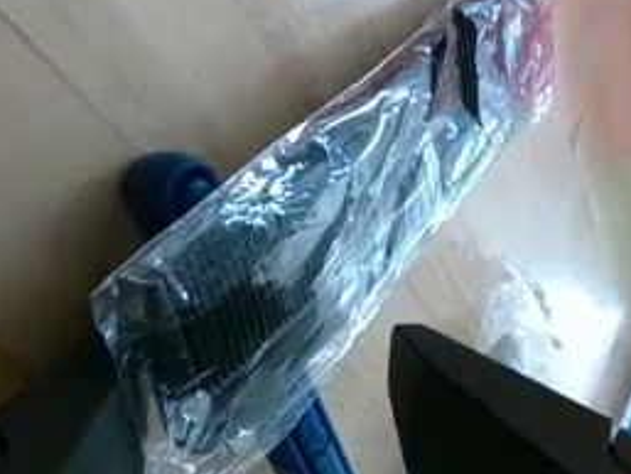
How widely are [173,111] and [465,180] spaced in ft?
0.209

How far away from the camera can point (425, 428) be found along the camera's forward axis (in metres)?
0.091

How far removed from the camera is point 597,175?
0.229 metres

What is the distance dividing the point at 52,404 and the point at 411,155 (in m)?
0.068

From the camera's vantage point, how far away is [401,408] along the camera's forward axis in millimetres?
100

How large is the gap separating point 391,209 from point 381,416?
0.050m

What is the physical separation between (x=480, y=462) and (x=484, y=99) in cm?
7.6

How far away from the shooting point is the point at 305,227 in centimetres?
10.2

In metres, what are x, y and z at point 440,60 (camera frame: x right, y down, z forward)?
(0.018, -0.027, 0.125)

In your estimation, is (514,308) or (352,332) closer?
(352,332)

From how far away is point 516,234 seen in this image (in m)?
0.188

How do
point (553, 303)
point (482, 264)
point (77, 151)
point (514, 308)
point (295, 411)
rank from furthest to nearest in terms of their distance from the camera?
point (553, 303), point (514, 308), point (482, 264), point (295, 411), point (77, 151)

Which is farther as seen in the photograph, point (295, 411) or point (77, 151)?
point (295, 411)

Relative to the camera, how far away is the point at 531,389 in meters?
0.085

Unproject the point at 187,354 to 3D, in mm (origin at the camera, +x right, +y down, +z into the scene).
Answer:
(-15, 13, 89)

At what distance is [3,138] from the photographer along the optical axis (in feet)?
0.252

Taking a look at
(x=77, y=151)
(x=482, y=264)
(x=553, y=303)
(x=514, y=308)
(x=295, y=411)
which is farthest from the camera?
(x=553, y=303)

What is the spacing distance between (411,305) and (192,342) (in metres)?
0.071

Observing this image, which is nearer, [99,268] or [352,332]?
[99,268]

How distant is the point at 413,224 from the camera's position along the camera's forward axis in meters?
0.126

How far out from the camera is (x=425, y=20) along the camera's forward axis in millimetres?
130

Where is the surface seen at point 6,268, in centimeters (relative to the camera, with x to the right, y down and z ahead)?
(-3.3, 0.3, 8.1)

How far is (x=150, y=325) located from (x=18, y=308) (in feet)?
0.048
